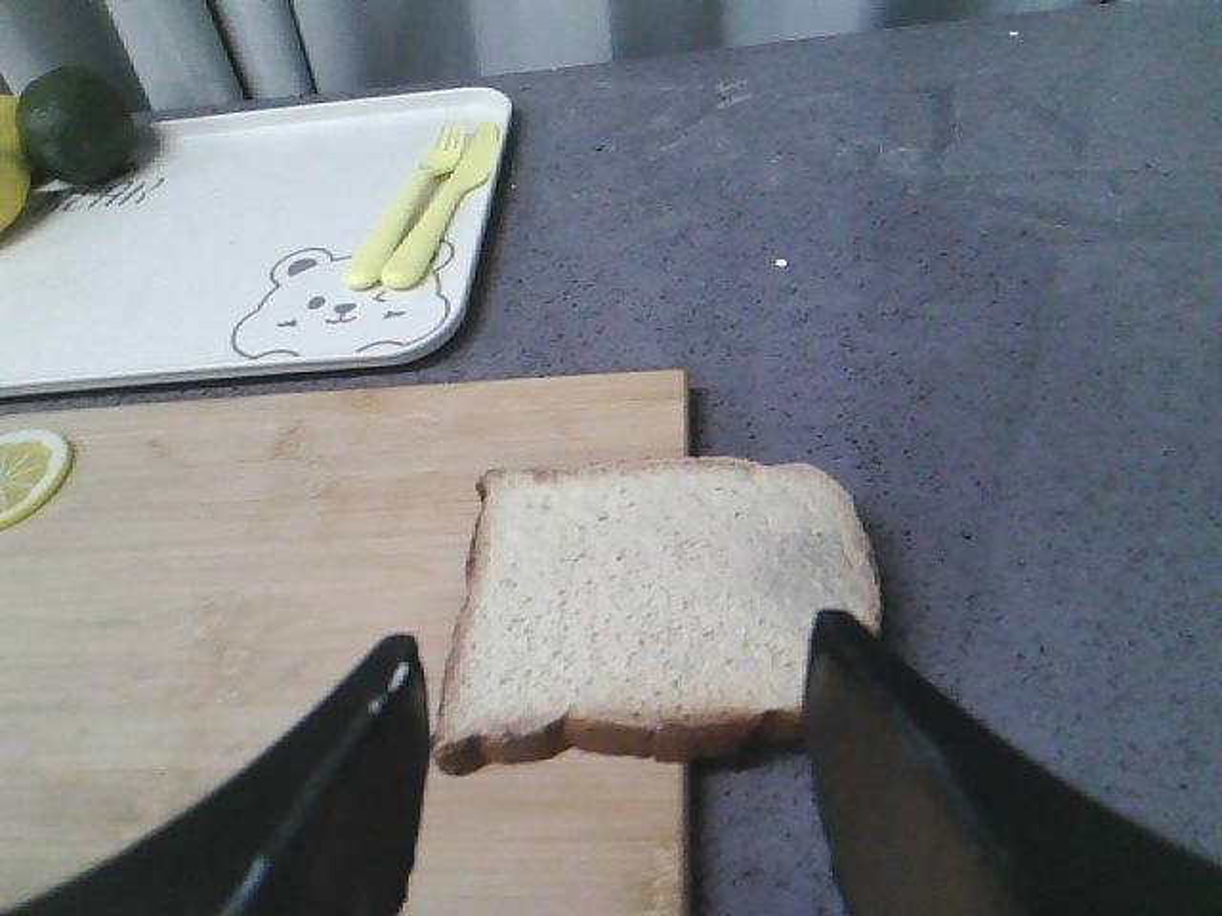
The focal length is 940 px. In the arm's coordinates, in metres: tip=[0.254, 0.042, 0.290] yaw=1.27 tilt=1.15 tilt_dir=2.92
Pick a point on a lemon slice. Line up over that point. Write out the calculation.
Lemon slice: at (35, 457)
Spot straight below the gripper: below the image
Offset right in the image ≈ -0.287 m
Offset up in the image ≈ 0.230 m
Image right, in the arm's axes = (cos(yaw), sin(yaw)) = (cos(1.27), sin(1.27)) = (0.296, 0.955)
Image up, in the arm's axes = (-sin(yaw), cos(yaw)) = (-0.955, 0.296)
Move = offset right * image right + offset up * image up = -0.287 * (0.296, 0.955) + 0.230 * (-0.955, 0.296) = (-0.305, -0.206) m
Goal = tip + move = (0.254, 0.042) + (-0.305, -0.206) = (-0.051, -0.164) m
Distance to move = sqrt((-0.305)^2 + (-0.206)^2) = 0.368 m
Already lined up (within 0.02 m)? 0.368 >= 0.02, so no
